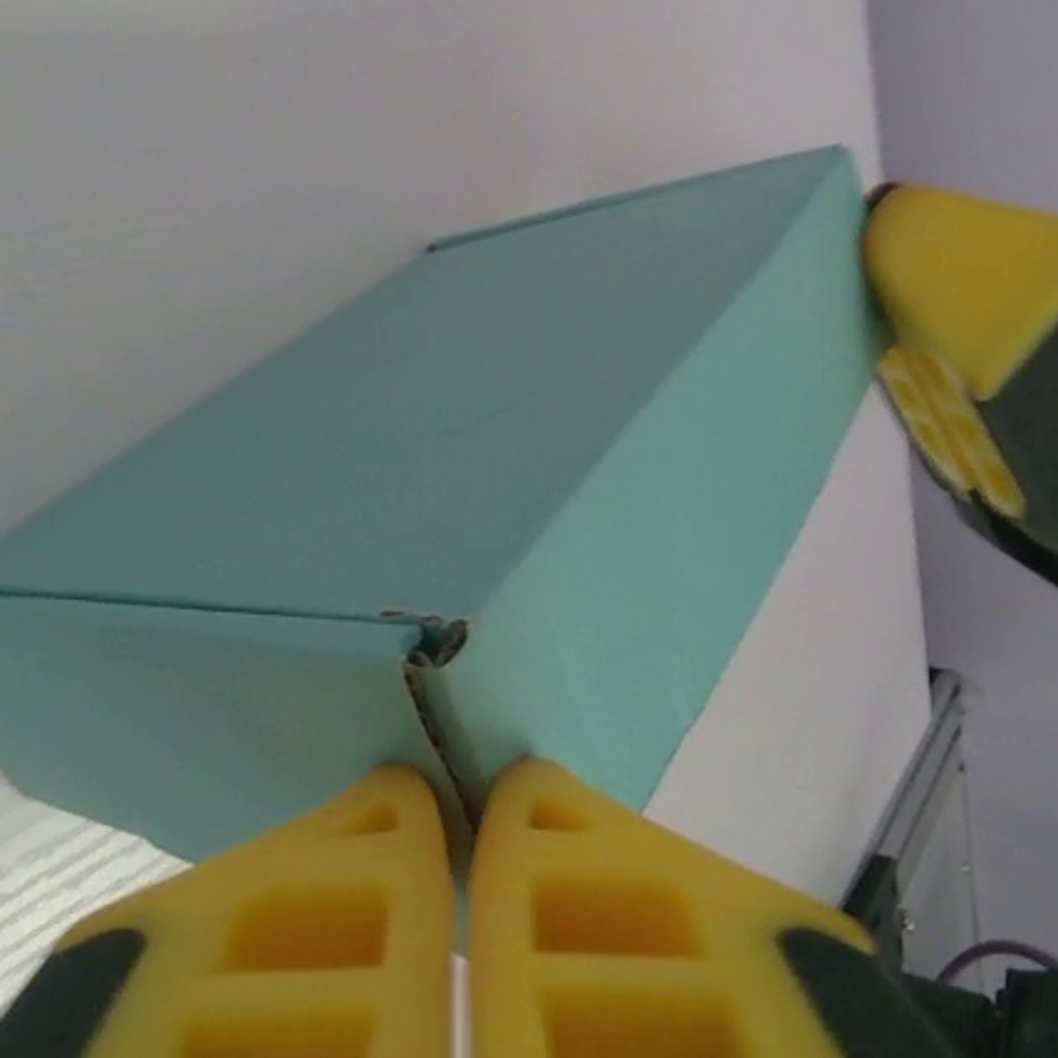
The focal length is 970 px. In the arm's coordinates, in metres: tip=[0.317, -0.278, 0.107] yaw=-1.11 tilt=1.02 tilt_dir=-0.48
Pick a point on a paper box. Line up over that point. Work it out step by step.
Paper box: pixel (479, 531)
Where the gripper would land: (201, 774)
Error right in the picture ~ 0.005 m
Error up in the picture ~ 0.029 m
Picture right, in the arm's axes = (cos(yaw), sin(yaw)) = (cos(-1.11), sin(-1.11)) = (0.445, -0.896)
Picture up, in the arm's axes = (-sin(yaw), cos(yaw)) = (0.896, 0.445)
Move = error right * picture right + error up * picture up = 0.005 * (0.445, -0.896) + 0.029 * (0.896, 0.445) = (0.028, 0.008) m
Target = tip + move = (0.317, -0.278) + (0.028, 0.008) = (0.345, -0.270) m
Length of the move = sqrt(0.028**2 + 0.008**2) = 0.029 m
Lined up already (within 0.02 m)? 0.029 >= 0.02, so no
